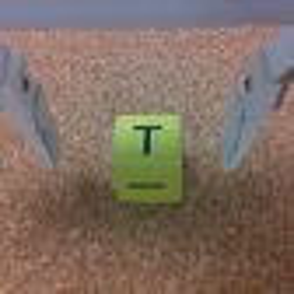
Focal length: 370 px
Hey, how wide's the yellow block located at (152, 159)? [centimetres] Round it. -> 3 centimetres
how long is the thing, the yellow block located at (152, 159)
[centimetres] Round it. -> 4 centimetres
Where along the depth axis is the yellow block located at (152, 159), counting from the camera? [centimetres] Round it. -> 17 centimetres
